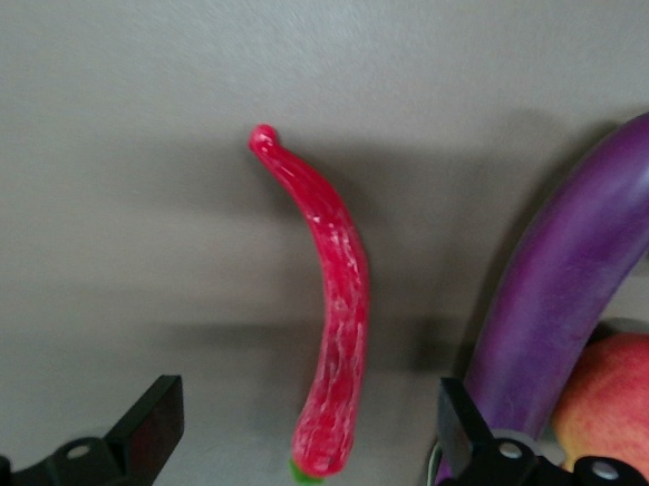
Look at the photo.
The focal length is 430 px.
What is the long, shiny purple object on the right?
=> An eggplant, possibly a toy one.
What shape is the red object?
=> It is long, thin and gently curved, with a narrow tip at one end.
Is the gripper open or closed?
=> It is open.
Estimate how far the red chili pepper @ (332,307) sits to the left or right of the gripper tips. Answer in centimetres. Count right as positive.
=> 0.8
